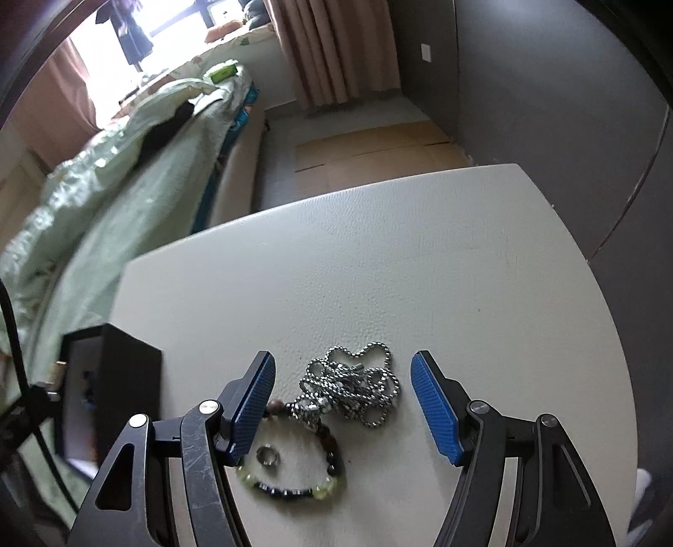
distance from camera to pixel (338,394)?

about 11.7 cm

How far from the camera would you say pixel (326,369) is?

about 12.9 cm

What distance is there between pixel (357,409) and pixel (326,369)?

about 2.6 cm

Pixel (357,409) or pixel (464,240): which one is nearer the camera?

pixel (357,409)

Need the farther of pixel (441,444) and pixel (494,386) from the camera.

pixel (494,386)

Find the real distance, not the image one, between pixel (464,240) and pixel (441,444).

about 12.5 cm

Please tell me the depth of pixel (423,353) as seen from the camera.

about 10.6 cm

